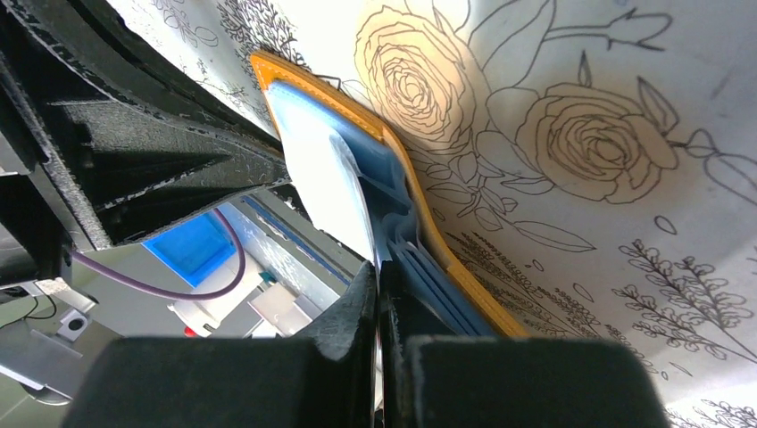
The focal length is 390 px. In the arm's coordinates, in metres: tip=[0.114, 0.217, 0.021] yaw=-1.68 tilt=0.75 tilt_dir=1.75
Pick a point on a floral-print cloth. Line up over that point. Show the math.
Floral-print cloth: at (569, 106)
Spot straight below the gripper: (408, 236)
Offset right in the picture ≈ 0.030 m
Offset up in the picture ≈ 0.089 m
Picture right, in the arm's axes = (cos(yaw), sin(yaw)) = (cos(-1.68), sin(-1.68)) = (-0.109, -0.994)
Picture up, in the arm's axes = (-sin(yaw), cos(yaw)) = (0.994, -0.109)
Move = offset right × picture right + offset up × picture up = 0.030 × (-0.109, -0.994) + 0.089 × (0.994, -0.109) = (0.085, -0.040) m
Target = tip + move = (0.114, 0.217) + (0.085, -0.040) = (0.199, 0.177) m
Distance to move = √(0.085² + (-0.040)²) = 0.094 m
Lined up to begin with (within 0.02 m)? 0.094 ≥ 0.02, so no
